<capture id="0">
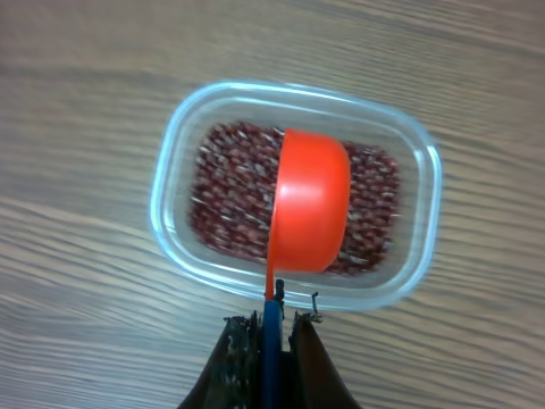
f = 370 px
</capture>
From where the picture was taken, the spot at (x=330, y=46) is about 0.291 m away.
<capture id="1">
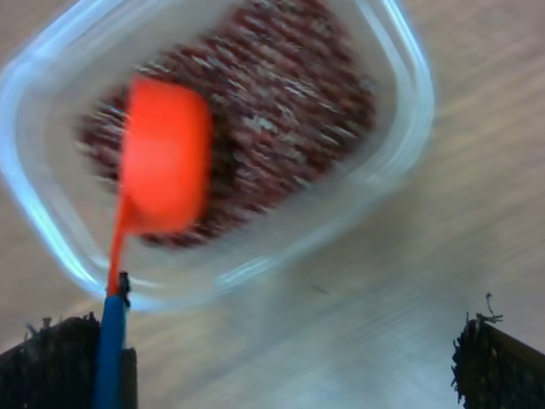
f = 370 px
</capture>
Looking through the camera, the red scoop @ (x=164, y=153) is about 0.144 m away.
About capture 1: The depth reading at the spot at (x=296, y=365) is 0.223 m.
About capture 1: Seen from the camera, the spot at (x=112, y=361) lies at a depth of 0.084 m.
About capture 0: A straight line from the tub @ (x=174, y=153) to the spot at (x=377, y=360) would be 0.199 m long.
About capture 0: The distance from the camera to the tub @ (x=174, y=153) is 0.208 m.
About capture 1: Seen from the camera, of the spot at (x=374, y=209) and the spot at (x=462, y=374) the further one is the spot at (x=374, y=209).
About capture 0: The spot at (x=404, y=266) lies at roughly 0.204 m from the camera.
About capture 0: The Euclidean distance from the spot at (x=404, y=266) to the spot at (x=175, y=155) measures 0.143 m.
